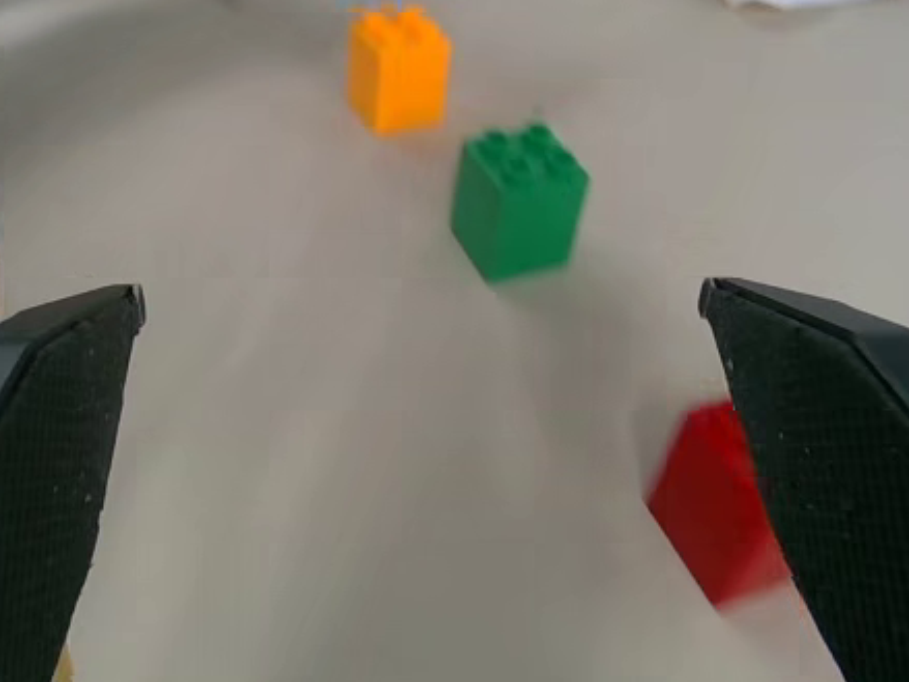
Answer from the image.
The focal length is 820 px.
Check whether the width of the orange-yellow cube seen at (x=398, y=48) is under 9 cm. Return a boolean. True
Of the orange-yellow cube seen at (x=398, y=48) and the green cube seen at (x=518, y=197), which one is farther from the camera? The orange-yellow cube
